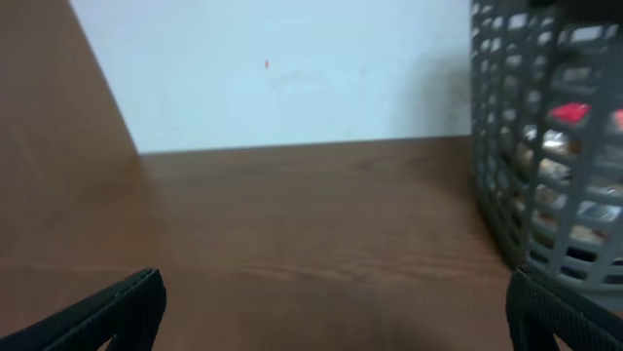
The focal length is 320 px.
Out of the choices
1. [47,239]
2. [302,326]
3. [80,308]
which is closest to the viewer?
[80,308]

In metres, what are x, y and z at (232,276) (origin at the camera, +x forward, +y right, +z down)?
(0.373, -0.096, 0.118)

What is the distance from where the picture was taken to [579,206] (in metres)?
0.22

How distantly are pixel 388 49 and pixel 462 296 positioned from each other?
41.7 centimetres

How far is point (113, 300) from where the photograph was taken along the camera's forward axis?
0.07m

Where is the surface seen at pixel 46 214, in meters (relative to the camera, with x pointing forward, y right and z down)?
(0.544, -0.466, 0.066)

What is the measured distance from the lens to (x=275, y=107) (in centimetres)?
63.7

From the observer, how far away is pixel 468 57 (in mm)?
534

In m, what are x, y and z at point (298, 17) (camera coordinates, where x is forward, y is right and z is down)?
(0.547, -0.027, -0.276)

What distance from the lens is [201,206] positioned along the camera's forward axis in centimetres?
51.2

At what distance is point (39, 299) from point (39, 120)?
1.051 feet

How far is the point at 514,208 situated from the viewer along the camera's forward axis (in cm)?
28.1

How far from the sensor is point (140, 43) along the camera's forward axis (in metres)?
0.61

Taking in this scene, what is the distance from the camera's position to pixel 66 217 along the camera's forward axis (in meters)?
0.54

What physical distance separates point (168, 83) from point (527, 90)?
63.0cm

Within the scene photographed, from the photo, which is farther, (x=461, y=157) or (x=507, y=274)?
(x=461, y=157)

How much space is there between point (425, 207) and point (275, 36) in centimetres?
39.3

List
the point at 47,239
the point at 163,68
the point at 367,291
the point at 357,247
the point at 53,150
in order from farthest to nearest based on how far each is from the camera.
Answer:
the point at 163,68, the point at 53,150, the point at 47,239, the point at 357,247, the point at 367,291

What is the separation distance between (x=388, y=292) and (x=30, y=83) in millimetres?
646

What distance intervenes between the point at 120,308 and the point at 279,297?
280mm

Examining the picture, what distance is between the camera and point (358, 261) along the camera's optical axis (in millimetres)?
366

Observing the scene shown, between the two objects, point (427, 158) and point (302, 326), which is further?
point (427, 158)

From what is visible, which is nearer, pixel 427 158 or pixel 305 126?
pixel 427 158
